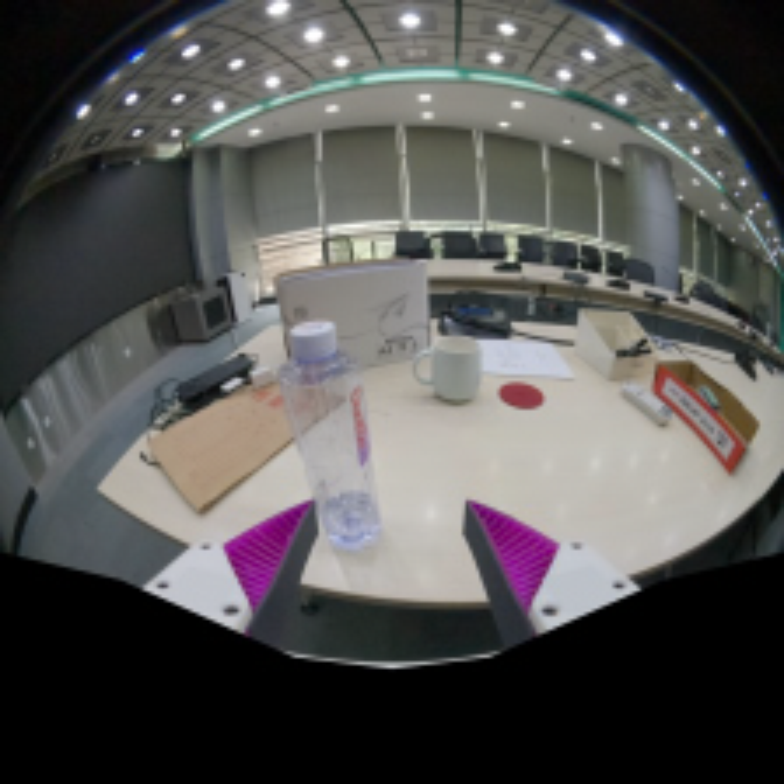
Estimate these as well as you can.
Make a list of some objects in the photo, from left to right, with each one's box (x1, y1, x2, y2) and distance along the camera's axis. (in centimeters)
- black power strip: [178, 354, 252, 406], 57.6 cm
- white box: [220, 273, 252, 322], 377.7 cm
- clear plastic bottle: [276, 322, 382, 550], 19.7 cm
- white box: [276, 259, 430, 368], 62.3 cm
- black office chair: [396, 231, 434, 259], 433.9 cm
- white mug: [413, 336, 483, 402], 49.0 cm
- black office chair: [441, 231, 480, 259], 438.1 cm
- white paper sheet: [480, 340, 574, 378], 70.6 cm
- black office chair: [480, 231, 508, 259], 455.5 cm
- red round coaster: [500, 382, 546, 410], 54.2 cm
- black office chair: [518, 234, 542, 262], 442.4 cm
- black office chair: [550, 242, 578, 270], 449.5 cm
- white box: [574, 308, 654, 382], 63.2 cm
- black office chair: [581, 245, 602, 273], 463.9 cm
- black office chair: [606, 252, 626, 276], 459.6 cm

